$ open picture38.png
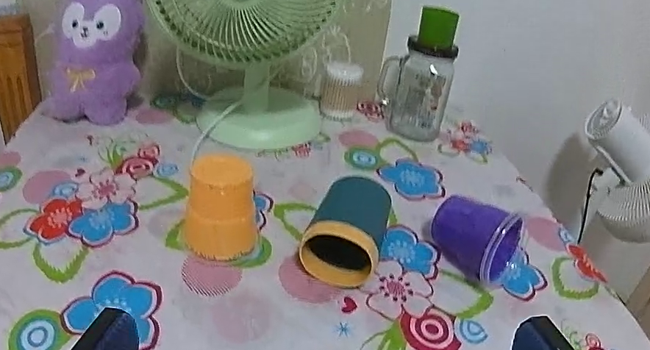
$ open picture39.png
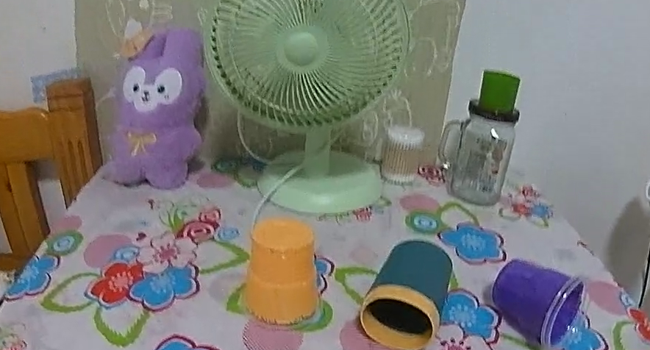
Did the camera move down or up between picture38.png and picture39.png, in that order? up
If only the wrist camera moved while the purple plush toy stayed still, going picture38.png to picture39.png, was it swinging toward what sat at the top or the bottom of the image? the top
